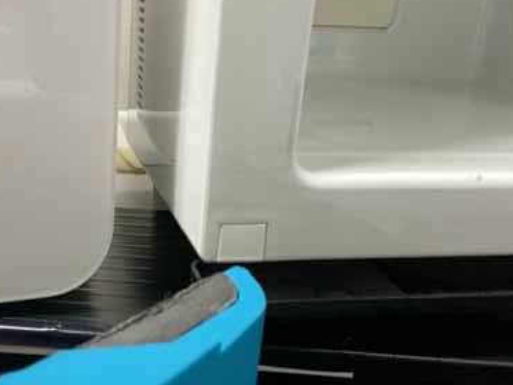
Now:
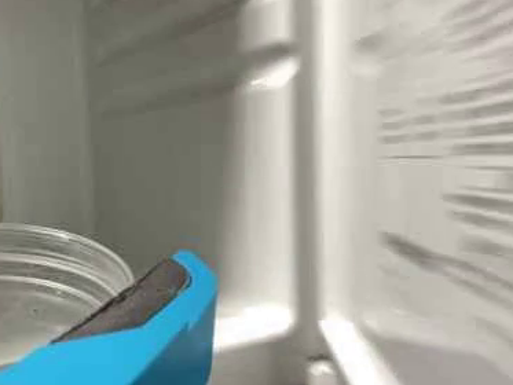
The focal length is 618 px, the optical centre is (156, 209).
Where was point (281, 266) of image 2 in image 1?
out of view
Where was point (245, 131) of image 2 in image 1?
out of view
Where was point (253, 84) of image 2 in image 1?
out of view
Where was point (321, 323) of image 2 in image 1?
out of view
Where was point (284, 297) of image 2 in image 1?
out of view
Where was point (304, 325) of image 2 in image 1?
out of view
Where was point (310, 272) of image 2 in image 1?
out of view
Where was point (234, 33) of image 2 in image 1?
out of view
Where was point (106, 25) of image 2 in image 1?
out of view
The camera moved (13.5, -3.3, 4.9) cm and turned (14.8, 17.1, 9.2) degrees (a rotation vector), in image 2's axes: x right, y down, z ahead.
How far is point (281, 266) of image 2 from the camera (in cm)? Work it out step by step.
Match in image 1: out of view, so can't triangulate
Depth by eye: about 30.0 cm
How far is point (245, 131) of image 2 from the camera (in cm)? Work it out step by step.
Match in image 1: out of view, so can't triangulate
Depth by eye: about 31.7 cm
